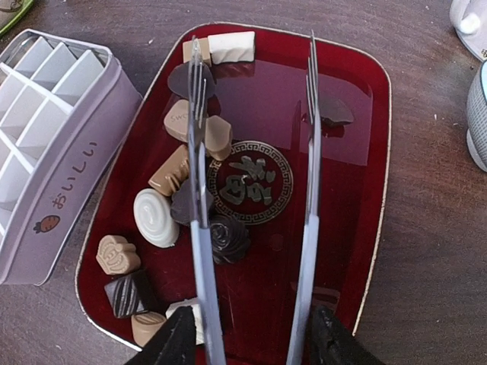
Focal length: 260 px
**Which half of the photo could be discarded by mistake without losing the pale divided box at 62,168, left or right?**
Right.

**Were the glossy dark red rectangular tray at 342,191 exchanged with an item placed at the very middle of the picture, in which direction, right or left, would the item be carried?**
Right.

